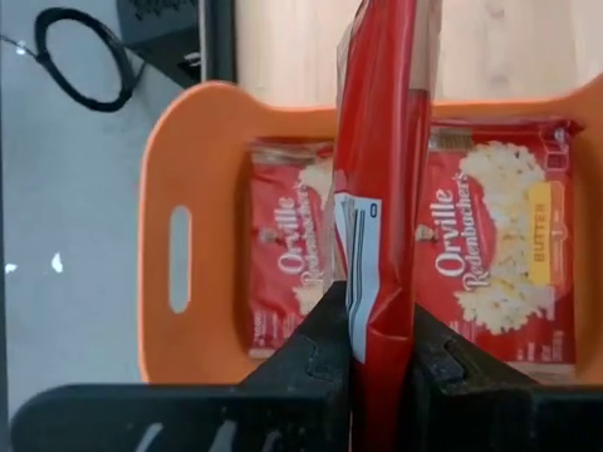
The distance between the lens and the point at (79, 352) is 1.31 meters.
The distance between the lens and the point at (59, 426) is 0.04 meters.
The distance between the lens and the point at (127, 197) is 1.29 meters.
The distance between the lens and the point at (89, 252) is 1.31 meters.
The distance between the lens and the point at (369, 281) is 0.07 meters.
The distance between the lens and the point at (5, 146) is 1.39 meters.
